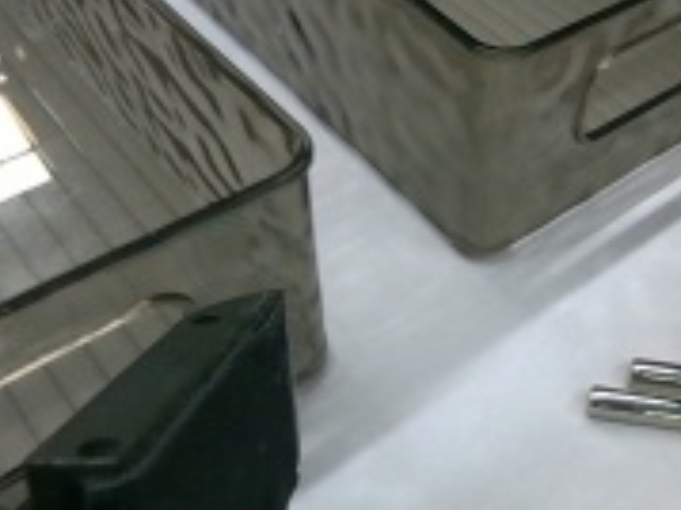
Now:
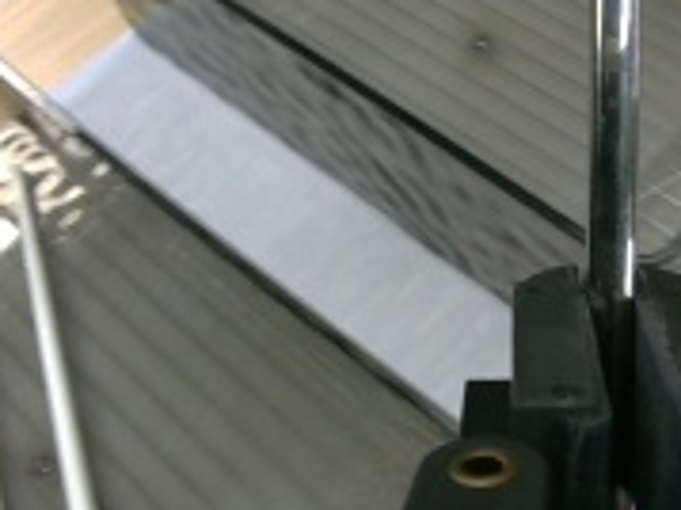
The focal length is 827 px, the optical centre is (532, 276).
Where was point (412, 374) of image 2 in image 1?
hidden
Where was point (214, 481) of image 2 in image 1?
[41, 250]
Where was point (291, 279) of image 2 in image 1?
hidden
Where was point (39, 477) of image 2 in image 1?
out of view
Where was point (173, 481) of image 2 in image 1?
out of view
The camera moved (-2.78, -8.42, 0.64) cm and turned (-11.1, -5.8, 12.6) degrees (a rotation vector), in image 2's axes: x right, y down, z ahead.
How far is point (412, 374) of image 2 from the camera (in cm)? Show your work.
Same point in image 1: hidden, so can't triangulate
Estimated depth ≈ 24.9 cm
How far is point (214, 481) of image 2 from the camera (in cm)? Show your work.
Same point in image 1: (41, 250)
Lens distortion: small
Without the rotation = (41, 250) rotated by (11.1, 5.8, -12.6) degrees = (131, 189)
Disparity in y = 189 - 481 = -292 px
Pixels from centre = 189 - 276 = -87 px
Depth = (focal length × move down - pixels from centre × move ahead) / disparity = (827 × (-8.42) - (-87) × 0.64) / (-292) = (-6963.34 - (-55.68)) / (-292) = -6907.66 / (-292) = 23.7 cm
